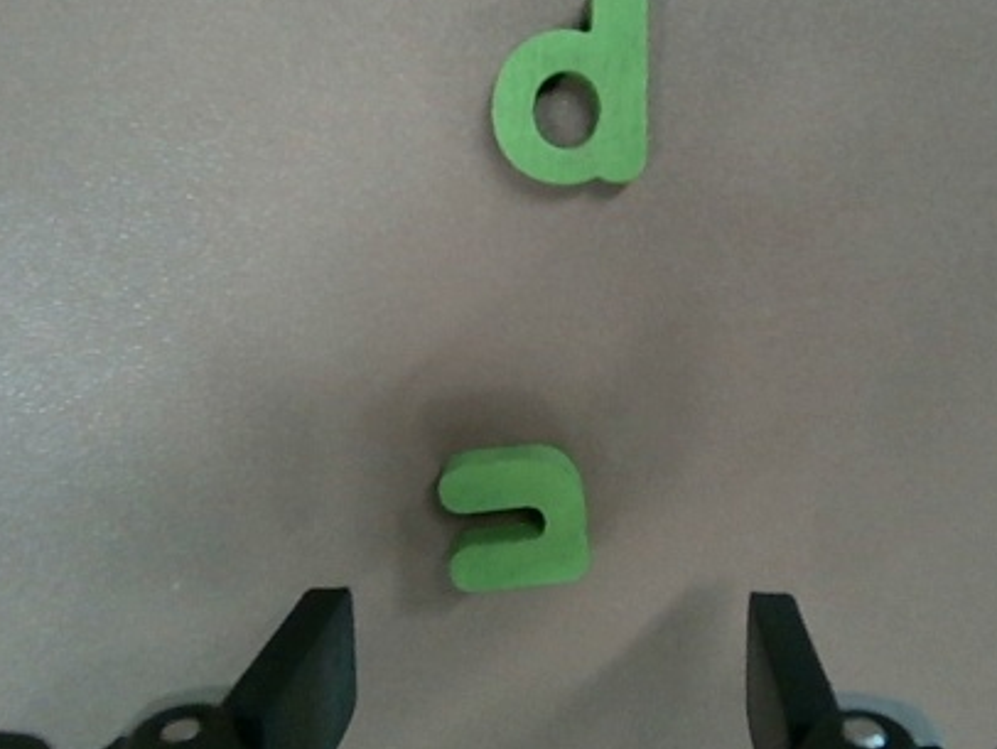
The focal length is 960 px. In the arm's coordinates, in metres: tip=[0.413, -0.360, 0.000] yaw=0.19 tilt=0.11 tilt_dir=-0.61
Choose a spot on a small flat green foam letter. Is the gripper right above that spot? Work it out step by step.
Small flat green foam letter: pixel (561, 519)
Spot straight below the gripper: (546, 638)
Gap right in the image: about 0.003 m
Gap up in the image: about 0.026 m
Image right, in the arm's axes = (cos(yaw), sin(yaw)) = (cos(0.19), sin(0.19)) = (0.982, 0.189)
Image up, in the arm's axes = (-sin(yaw), cos(yaw)) = (-0.189, 0.982)
Move = gap right * image right + gap up * image up = 0.003 * (0.982, 0.189) + 0.026 * (-0.189, 0.982) = (-0.002, 0.026) m
Goal = tip + move = (0.413, -0.360) + (-0.002, 0.026) = (0.411, -0.334) m
Length of the move = sqrt((-0.002)^2 + 0.026^2) = 0.026 m
Lined up (within 0.02 m)? 0.026 >= 0.02, so no
